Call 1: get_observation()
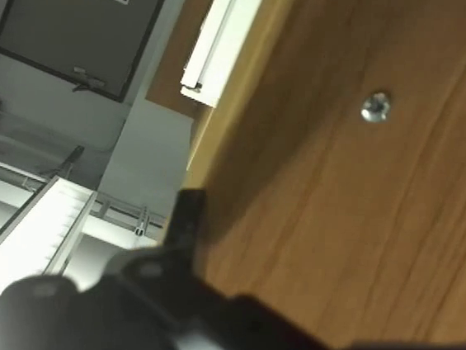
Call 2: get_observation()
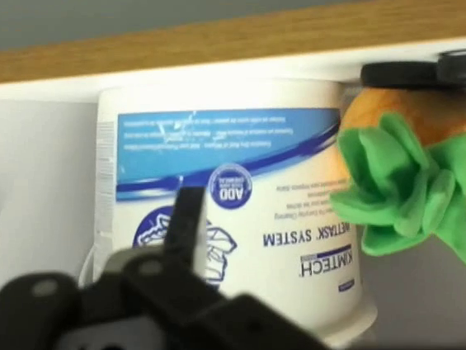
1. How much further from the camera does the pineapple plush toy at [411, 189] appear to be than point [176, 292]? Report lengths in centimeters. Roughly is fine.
15 centimeters.
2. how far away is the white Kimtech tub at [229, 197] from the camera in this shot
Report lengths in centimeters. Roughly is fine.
Approximately 32 centimeters.
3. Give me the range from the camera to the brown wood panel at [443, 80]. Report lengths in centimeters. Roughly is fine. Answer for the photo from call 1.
It's about 17 centimeters away.
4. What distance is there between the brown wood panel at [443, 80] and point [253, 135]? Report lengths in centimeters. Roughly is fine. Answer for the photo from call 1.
6 centimeters
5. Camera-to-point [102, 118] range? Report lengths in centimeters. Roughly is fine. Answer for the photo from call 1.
Maybe 386 centimeters.
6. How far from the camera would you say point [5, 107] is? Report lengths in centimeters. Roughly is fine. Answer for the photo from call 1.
That's 386 centimeters.
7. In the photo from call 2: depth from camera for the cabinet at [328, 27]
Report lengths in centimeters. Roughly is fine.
22 centimeters.
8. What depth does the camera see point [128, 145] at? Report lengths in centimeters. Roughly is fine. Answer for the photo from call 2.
Close to 33 centimeters.
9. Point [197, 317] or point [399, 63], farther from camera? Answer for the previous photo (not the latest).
Point [399, 63] is deeper.
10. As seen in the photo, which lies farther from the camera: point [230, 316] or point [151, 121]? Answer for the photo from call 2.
Point [151, 121] sits farther back.
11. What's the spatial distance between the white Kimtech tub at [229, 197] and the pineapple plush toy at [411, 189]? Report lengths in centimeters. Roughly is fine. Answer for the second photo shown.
10 centimeters
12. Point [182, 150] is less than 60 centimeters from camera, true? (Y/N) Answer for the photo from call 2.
Y
